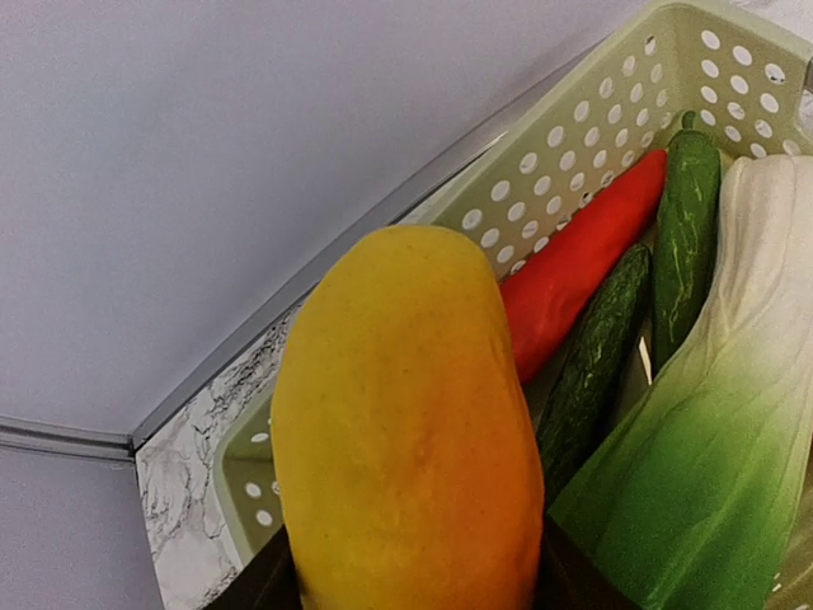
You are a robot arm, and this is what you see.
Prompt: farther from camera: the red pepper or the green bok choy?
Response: In terms of distance to the camera, between the red pepper and the green bok choy the larger belongs to the red pepper.

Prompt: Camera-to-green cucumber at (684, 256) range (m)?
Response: The distance from the camera to the green cucumber at (684, 256) is 0.138 m.

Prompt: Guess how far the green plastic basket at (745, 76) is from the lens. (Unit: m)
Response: The distance from the camera to the green plastic basket at (745, 76) is 0.113 m.

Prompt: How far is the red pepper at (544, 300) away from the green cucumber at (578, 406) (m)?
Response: The real-world distance between the red pepper at (544, 300) and the green cucumber at (578, 406) is approximately 0.045 m.

